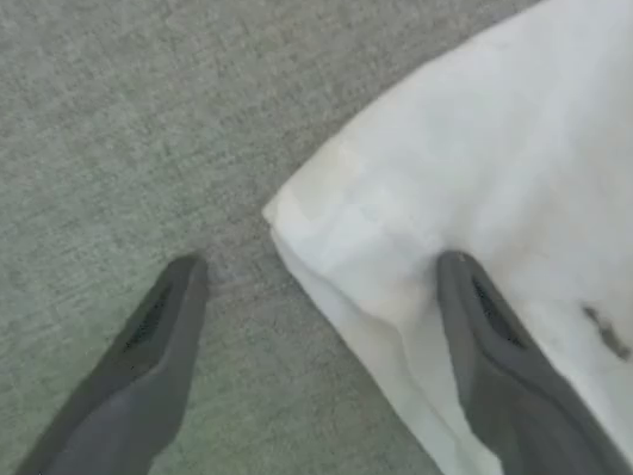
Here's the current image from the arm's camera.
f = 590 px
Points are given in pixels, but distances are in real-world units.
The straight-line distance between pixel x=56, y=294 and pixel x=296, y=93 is 0.054 m.
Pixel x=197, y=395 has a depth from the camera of 0.101 m.
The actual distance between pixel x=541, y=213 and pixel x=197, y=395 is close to 0.068 m.
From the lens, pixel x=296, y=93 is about 0.092 m away.
